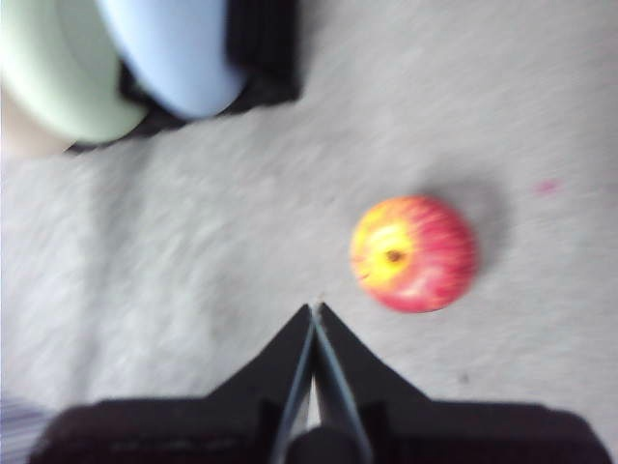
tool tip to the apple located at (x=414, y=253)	0.13 m.
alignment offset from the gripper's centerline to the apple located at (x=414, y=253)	Right 0.06 m; down 0.03 m.
